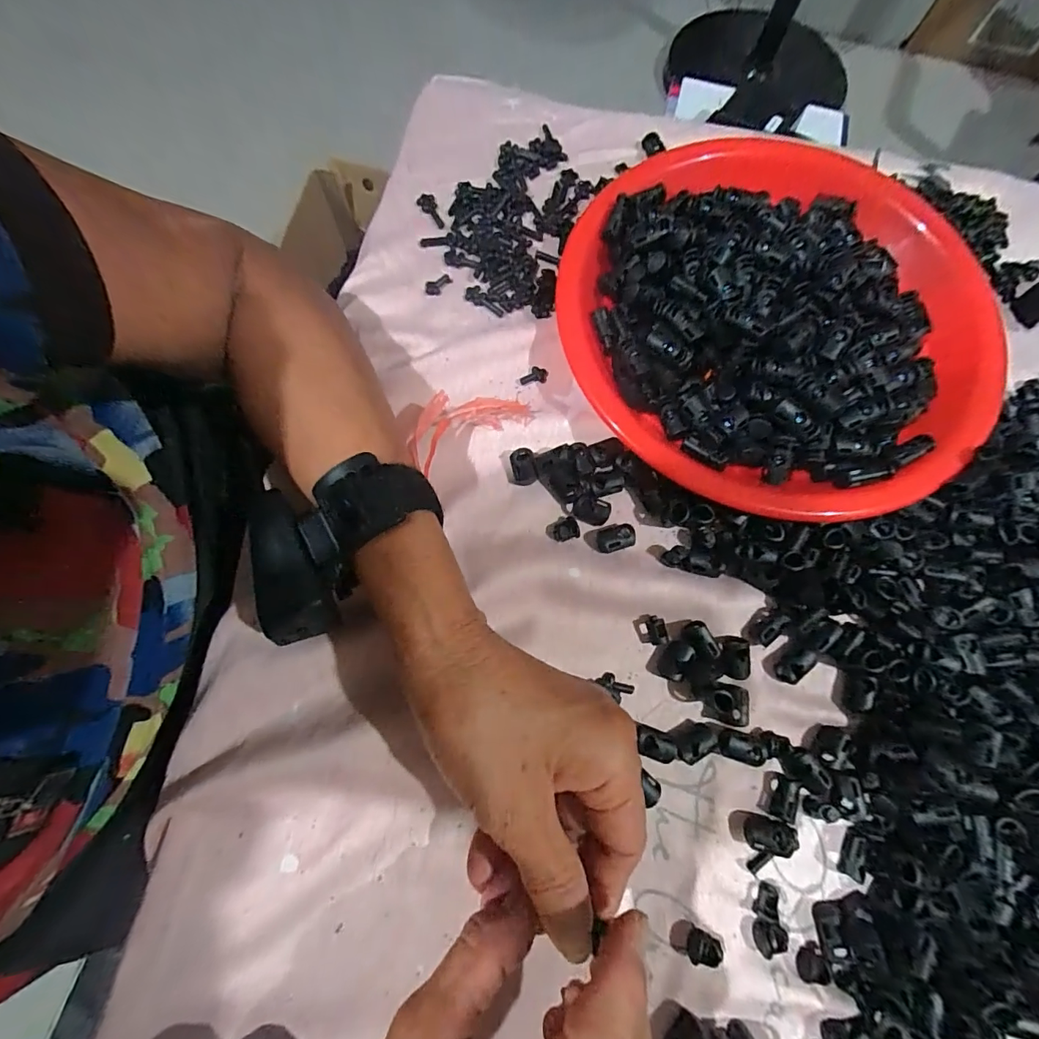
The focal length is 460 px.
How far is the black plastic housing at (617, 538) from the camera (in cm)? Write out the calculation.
Edge pixels: (595, 543), (635, 532)
Real size ≈ 2.3 cm
Size in the image = √((635 − 595)² + (543 − 532)²) = 41 px
Distance = focal length × real size / size in the image = 460 × 2.3 / 41 = 25.8 cm
